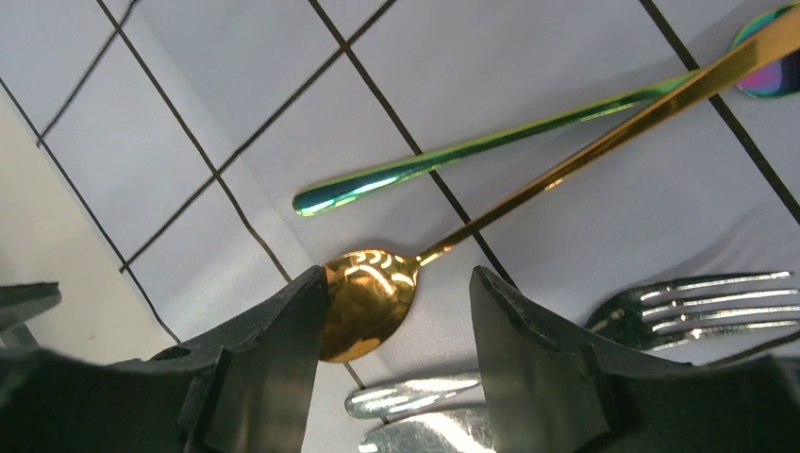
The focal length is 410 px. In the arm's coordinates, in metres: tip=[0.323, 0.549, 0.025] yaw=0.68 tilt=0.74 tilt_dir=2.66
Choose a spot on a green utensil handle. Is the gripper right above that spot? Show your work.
Green utensil handle: pixel (342, 189)
Going straight down, the gripper lands at: (408, 264)
Offset right in the picture ≈ -0.026 m
Offset up in the picture ≈ 0.028 m
Picture right, in the arm's axes = (cos(yaw), sin(yaw)) = (cos(0.68), sin(0.68)) = (0.778, 0.629)
Picture up, in the arm's axes = (-sin(yaw), cos(yaw)) = (-0.629, 0.778)
Move = offset right × picture right + offset up × picture up = -0.026 × (0.778, 0.629) + 0.028 × (-0.629, 0.778) = (-0.038, 0.005) m
Target = tip + move = (0.323, 0.549) + (-0.038, 0.005) = (0.285, 0.554) m
Distance to move = √((-0.038)² + 0.005²) = 0.038 m
Lined up (within 0.02 m)? 0.038 ≥ 0.02, so no
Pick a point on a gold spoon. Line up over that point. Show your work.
Gold spoon: pixel (371, 274)
Going straight down, the gripper lands at: (408, 264)
Offset right in the picture ≈ -0.014 m
Offset up in the picture ≈ -0.004 m
Picture right, in the arm's axes = (cos(yaw), sin(yaw)) = (cos(0.68), sin(0.68)) = (0.778, 0.629)
Picture up, in the arm's axes = (-sin(yaw), cos(yaw)) = (-0.629, 0.778)
Move = offset right × picture right + offset up × picture up = -0.014 × (0.778, 0.629) + (-0.004) × (-0.629, 0.778) = (-0.008, -0.012) m
Target = tip + move = (0.323, 0.549) + (-0.008, -0.012) = (0.315, 0.537) m
Distance to move = √((-0.008)² + (-0.012)²) = 0.014 m
Already lined up (within 0.02 m)? 0.014 < 0.02, so yes
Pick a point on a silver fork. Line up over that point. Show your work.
Silver fork: pixel (648, 326)
Going straight down, the gripper lands at: (408, 264)
Offset right in the picture ≈ 0.085 m
Offset up in the picture ≈ -0.014 m
Picture right, in the arm's axes = (cos(yaw), sin(yaw)) = (cos(0.68), sin(0.68)) = (0.778, 0.629)
Picture up, in the arm's axes = (-sin(yaw), cos(yaw)) = (-0.629, 0.778)
Move = offset right × picture right + offset up × picture up = 0.085 × (0.778, 0.629) + (-0.014) × (-0.629, 0.778) = (0.075, 0.043) m
Target = tip + move = (0.323, 0.549) + (0.075, 0.043) = (0.398, 0.592) m
Distance to move = √(0.075² + 0.043²) = 0.086 m
Already lined up (within 0.02 m)? 0.086 ≥ 0.02, so no
